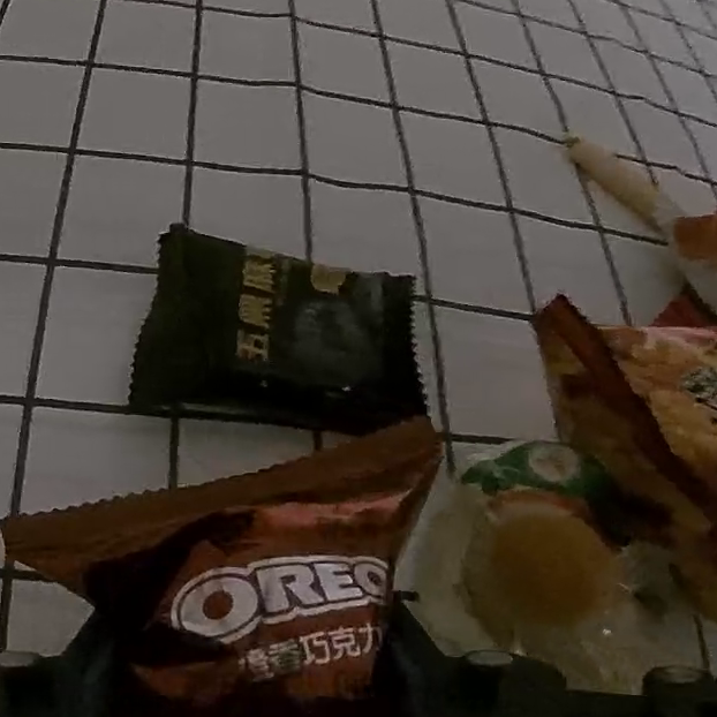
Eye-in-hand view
> Across the image, toward the yellow-red chip bag @ (711, 452), which way does the black packet @ (279, 342) need to go? Left or right? Format: JSON
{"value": "right"}
> Across the image, toward the brown Oreo packet @ (262, 567), which way does the yellow-red chip bag @ (711, 452) need to go? Left or right? Format: JSON
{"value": "left"}
> To reach where the brown Oreo packet @ (262, 567) sits, must the black packet @ (279, 342) move closer to the camera or farther from the camera? Format: JSON
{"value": "closer"}
> To get the yellow-red chip bag @ (711, 452) to the brown Oreo packet @ (262, 567), which way does it have to go in the frame: down or up? Format: JSON
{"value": "down"}
> Is the black packet @ (279, 342) less than 2 centimetres wide from edge to edge? Format: JSON
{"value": false}
> Looking at the picture, is the black packet @ (279, 342) down or up from the yellow-red chip bag @ (711, 452)? Just say which. Format: JSON
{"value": "up"}
